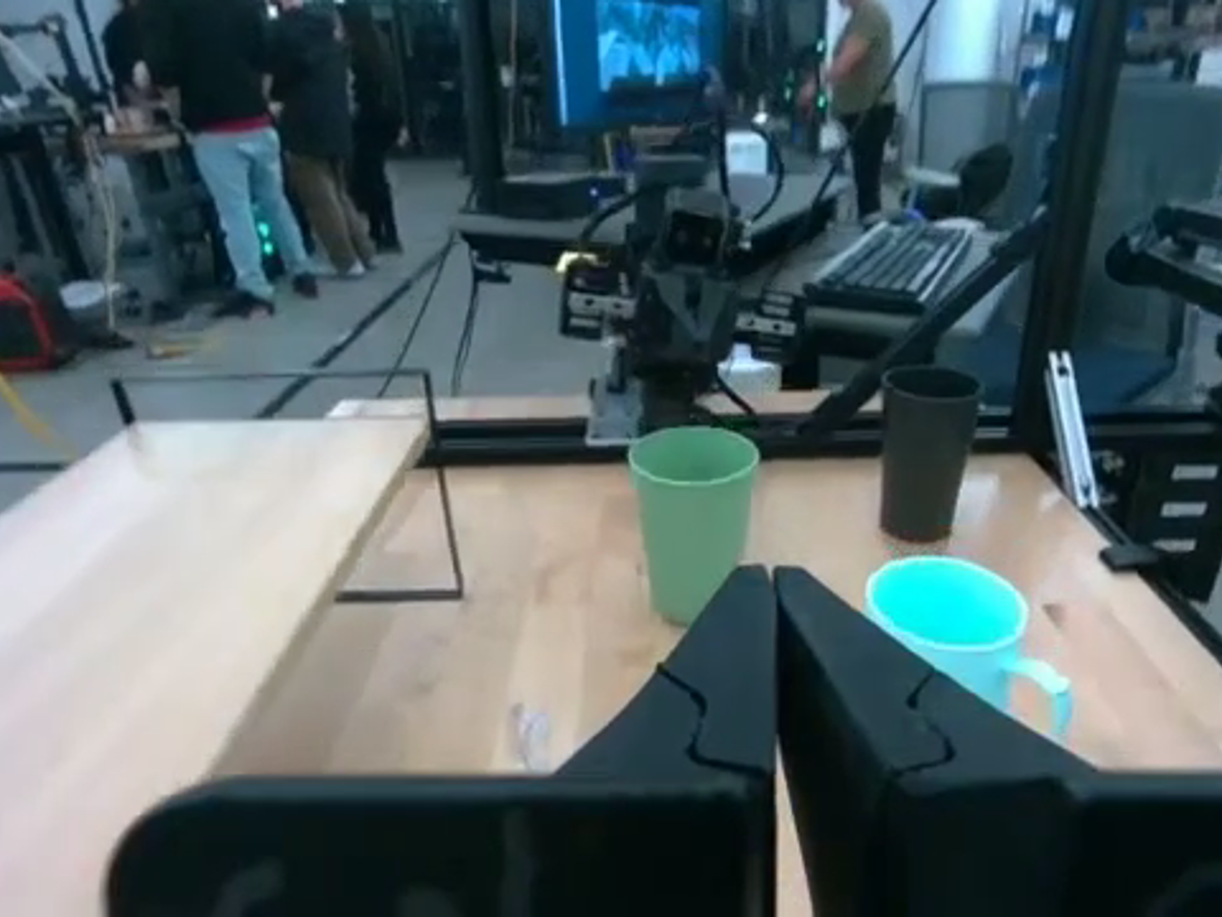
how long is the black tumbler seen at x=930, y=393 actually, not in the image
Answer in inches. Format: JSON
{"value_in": 5.6}
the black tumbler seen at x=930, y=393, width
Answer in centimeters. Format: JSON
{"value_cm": 6.2}
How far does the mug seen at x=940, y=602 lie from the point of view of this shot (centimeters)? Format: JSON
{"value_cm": 49.2}
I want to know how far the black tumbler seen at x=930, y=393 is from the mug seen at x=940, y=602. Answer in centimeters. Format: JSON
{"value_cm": 23.7}
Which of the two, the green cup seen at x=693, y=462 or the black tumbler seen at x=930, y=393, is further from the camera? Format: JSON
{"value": "black tumbler"}
